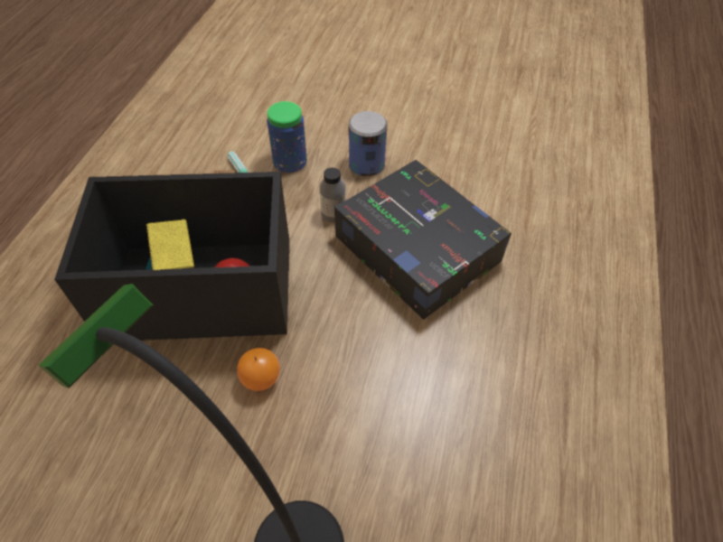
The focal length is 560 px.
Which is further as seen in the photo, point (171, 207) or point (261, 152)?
point (261, 152)

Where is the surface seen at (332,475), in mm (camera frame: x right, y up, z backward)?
(-41, -284, -783)

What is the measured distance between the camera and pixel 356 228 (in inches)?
37.67

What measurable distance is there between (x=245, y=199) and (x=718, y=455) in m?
1.418

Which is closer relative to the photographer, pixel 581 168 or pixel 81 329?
pixel 81 329

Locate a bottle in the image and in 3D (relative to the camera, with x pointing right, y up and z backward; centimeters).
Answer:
(331, 192), at (-5.4, 13.9, -100.5)

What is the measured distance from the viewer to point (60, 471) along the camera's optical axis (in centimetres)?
78.0

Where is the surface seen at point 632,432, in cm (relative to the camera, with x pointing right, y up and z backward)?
(39.6, -23.6, -82.6)

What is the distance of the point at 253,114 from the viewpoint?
1.254 m

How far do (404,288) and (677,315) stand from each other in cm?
125.2

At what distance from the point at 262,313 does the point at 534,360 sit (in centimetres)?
43.3

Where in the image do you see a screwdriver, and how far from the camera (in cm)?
(237, 163), 113.2 cm

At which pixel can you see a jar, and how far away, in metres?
[286,136], 1.062 metres

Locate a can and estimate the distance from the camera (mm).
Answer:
(367,143), 1066 mm

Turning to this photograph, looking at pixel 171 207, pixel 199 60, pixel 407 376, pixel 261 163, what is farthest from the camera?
pixel 199 60

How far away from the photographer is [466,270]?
0.922 meters

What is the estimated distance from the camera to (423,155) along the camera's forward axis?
118.0 centimetres

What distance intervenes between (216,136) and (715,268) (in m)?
1.664

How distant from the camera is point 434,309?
0.938 m

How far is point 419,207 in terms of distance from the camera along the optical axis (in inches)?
38.70

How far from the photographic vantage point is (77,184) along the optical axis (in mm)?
1115
